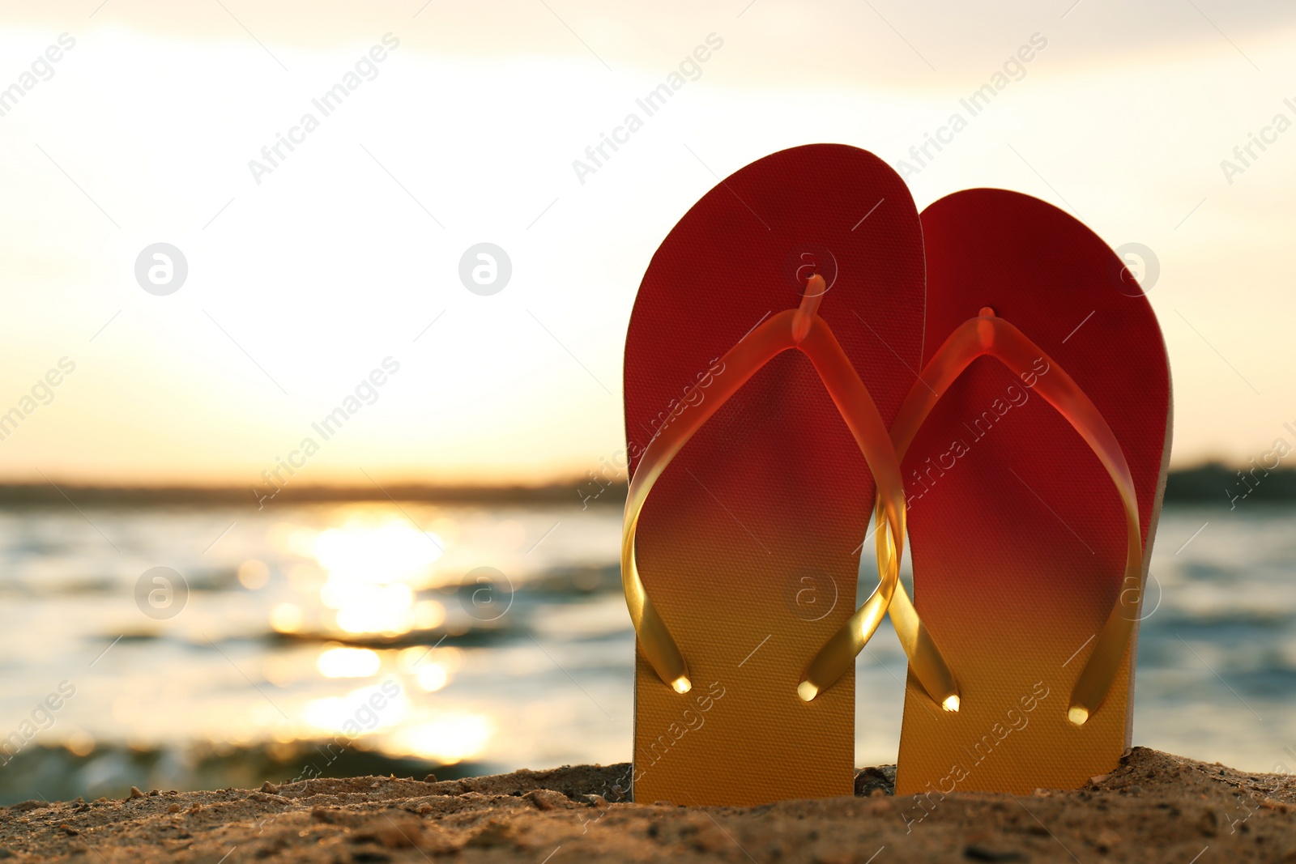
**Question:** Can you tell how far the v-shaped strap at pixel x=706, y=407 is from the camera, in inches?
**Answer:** 15.4

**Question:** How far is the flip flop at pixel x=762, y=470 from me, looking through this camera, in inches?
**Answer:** 16.3

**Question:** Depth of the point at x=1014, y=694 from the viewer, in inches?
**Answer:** 15.8

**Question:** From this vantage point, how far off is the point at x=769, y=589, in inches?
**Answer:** 16.0

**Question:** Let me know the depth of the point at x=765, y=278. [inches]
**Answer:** 16.5

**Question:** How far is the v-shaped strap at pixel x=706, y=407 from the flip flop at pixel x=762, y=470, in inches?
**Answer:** 1.5

